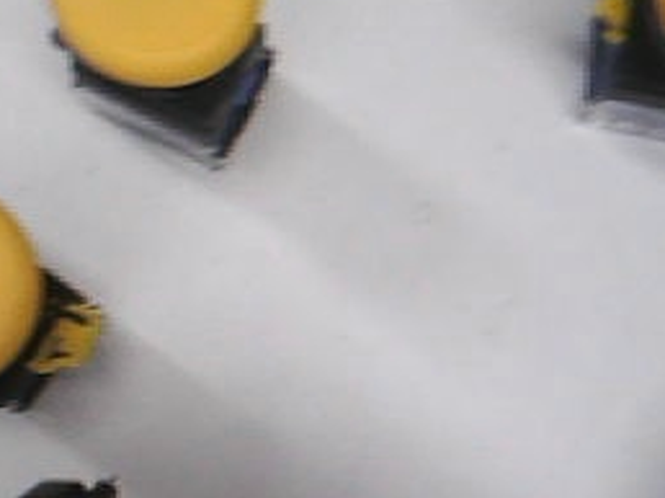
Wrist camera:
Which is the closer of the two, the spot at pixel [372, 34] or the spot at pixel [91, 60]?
spot at pixel [91, 60]

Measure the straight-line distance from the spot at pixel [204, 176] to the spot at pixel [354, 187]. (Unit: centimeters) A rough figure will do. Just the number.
4

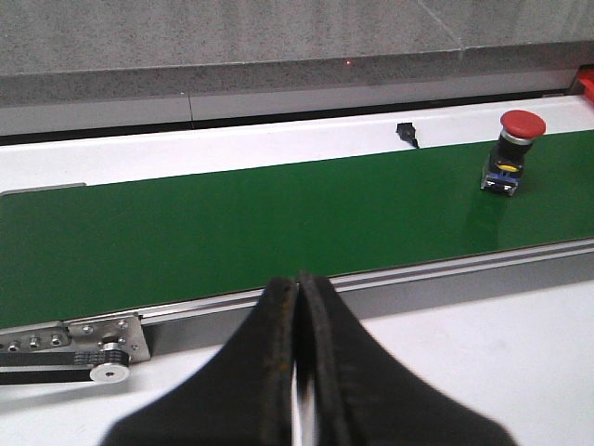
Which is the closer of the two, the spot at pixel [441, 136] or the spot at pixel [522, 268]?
spot at pixel [522, 268]

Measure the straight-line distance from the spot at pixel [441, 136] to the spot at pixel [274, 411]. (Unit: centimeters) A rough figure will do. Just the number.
62

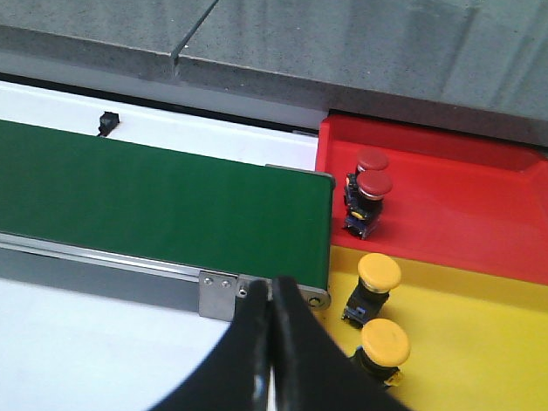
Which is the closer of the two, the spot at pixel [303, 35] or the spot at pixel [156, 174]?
spot at pixel [156, 174]

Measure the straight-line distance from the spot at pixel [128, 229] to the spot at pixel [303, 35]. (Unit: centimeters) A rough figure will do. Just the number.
45

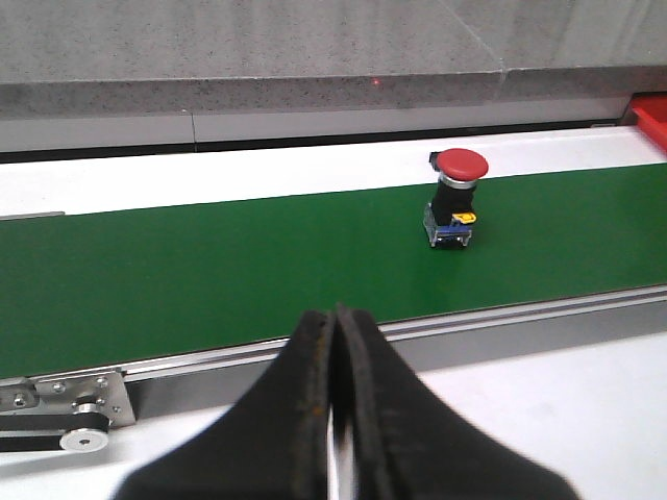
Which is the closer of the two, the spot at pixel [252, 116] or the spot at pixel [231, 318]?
spot at pixel [231, 318]

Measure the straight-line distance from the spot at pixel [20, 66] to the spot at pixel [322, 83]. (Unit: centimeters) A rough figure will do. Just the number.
32

